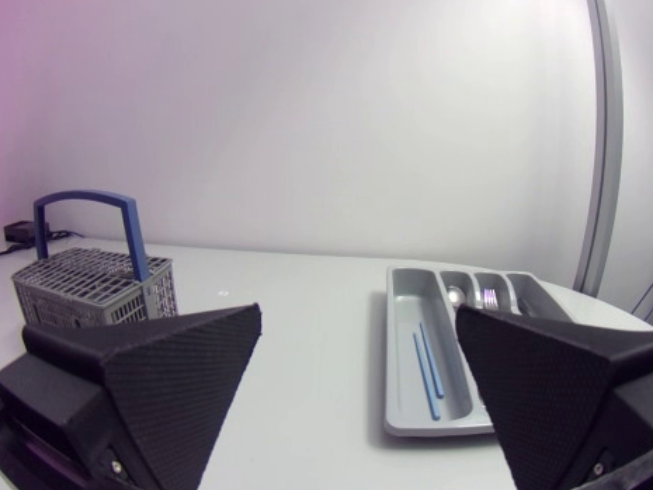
The spot at pixel <353, 465> has a depth from the camera of 0.231 meters.
The vector from the spot at pixel <222, 343> to the spot at pixel <257, 120> has a length of 0.766 meters.
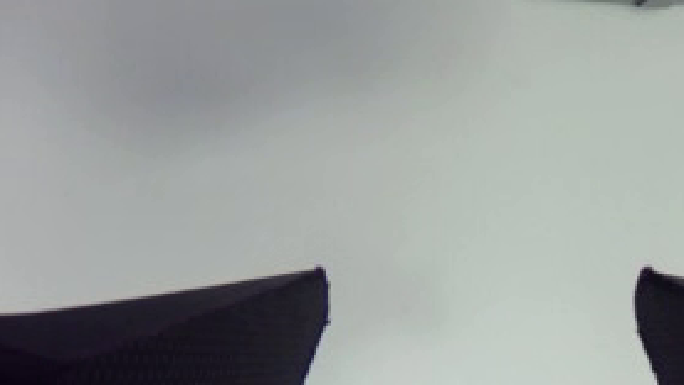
The spot at pixel <379, 280> has a depth from the camera of 0.224 meters.
The vector from the spot at pixel <35, 149> to the spot at pixel <332, 95> has a length of 0.138 meters.
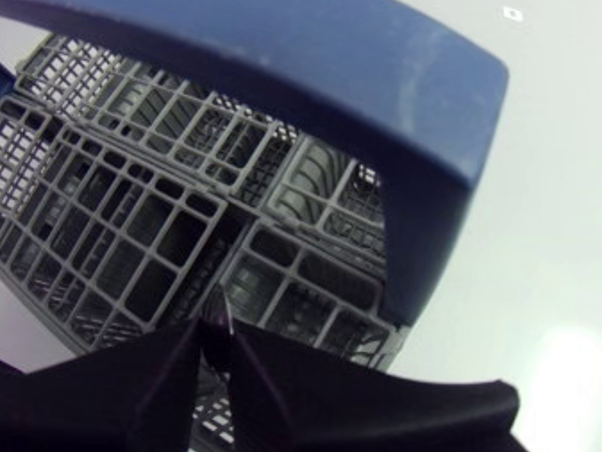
The spot at pixel <277, 218> has a depth from the camera of 0.127 meters.
The vector from the spot at pixel <122, 308> to the spot at pixel <277, 218> has a length of 0.059 meters.
